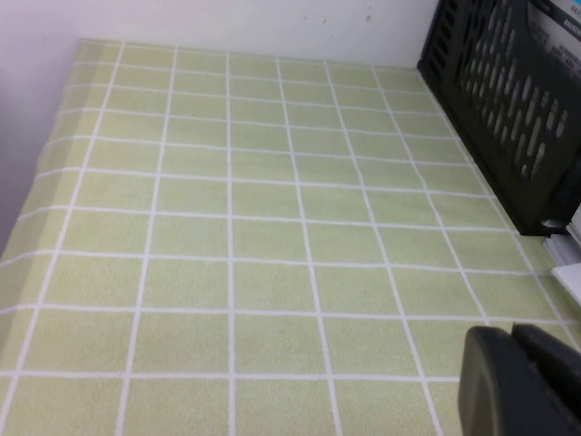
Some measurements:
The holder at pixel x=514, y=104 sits 16.6 inches from the camera.
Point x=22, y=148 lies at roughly 23.7 inches from the camera.
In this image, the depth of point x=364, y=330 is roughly 12.2 inches.
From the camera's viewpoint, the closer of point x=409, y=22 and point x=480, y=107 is point x=480, y=107.
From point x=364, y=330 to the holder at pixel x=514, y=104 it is 8.7 inches.
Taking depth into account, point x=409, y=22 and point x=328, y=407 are 16.7 inches apart.
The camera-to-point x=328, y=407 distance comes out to 10.6 inches.
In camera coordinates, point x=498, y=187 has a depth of 17.0 inches.
